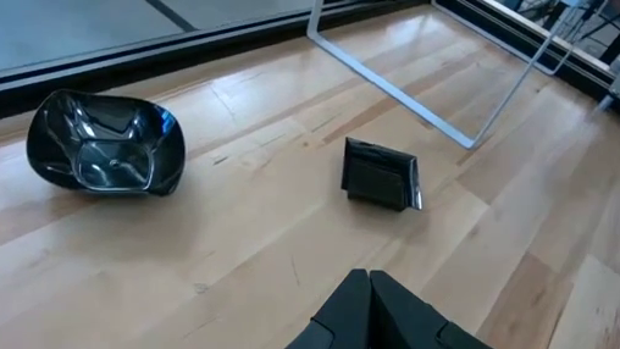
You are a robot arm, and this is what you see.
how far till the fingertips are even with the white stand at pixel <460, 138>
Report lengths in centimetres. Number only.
30.6
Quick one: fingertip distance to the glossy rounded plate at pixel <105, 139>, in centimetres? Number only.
22.3
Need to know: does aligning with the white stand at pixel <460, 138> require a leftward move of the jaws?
No
